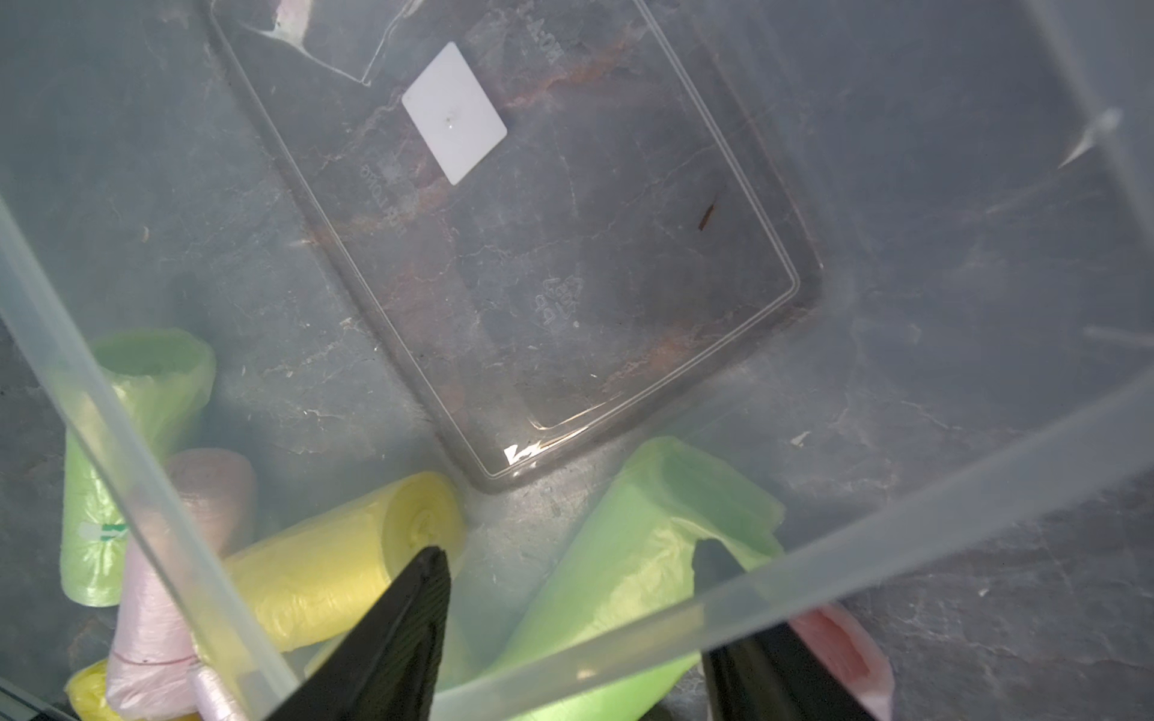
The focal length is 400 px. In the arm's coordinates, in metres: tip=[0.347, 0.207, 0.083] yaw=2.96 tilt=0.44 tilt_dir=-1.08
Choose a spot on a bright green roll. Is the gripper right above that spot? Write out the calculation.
Bright green roll: at (158, 366)
Spot straight below the gripper: (621, 460)
Gap right in the picture ~ -0.228 m
Gap up in the picture ~ 0.028 m
Picture right, in the arm's axes = (cos(yaw), sin(yaw)) = (cos(2.96), sin(2.96)) = (-0.984, 0.181)
Picture up, in the arm's axes = (-sin(yaw), cos(yaw)) = (-0.181, -0.984)
Move = gap right * picture right + gap up * picture up = -0.228 * (-0.984, 0.181) + 0.028 * (-0.181, -0.984) = (0.219, -0.069) m
Target = tip + move = (0.347, 0.207) + (0.219, -0.069) = (0.566, 0.138) m
Distance to move = sqrt(0.219**2 + (-0.069)**2) = 0.230 m
Lined up (within 0.02 m)? 0.230 >= 0.02, so no
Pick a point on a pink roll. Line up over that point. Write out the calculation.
Pink roll: at (146, 632)
Spot straight below the gripper: (621, 460)
Gap right in the picture ~ -0.237 m
Gap up in the picture ~ -0.099 m
Picture right, in the arm's axes = (cos(yaw), sin(yaw)) = (cos(2.96), sin(2.96)) = (-0.984, 0.181)
Picture up, in the arm's axes = (-sin(yaw), cos(yaw)) = (-0.181, -0.984)
Move = gap right * picture right + gap up * picture up = -0.237 * (-0.984, 0.181) + (-0.099) * (-0.181, -0.984) = (0.251, 0.055) m
Target = tip + move = (0.347, 0.207) + (0.251, 0.055) = (0.598, 0.262) m
Distance to move = sqrt(0.251**2 + 0.055**2) = 0.257 m
Lined up before moving (within 0.02 m)? 0.257 >= 0.02, so no
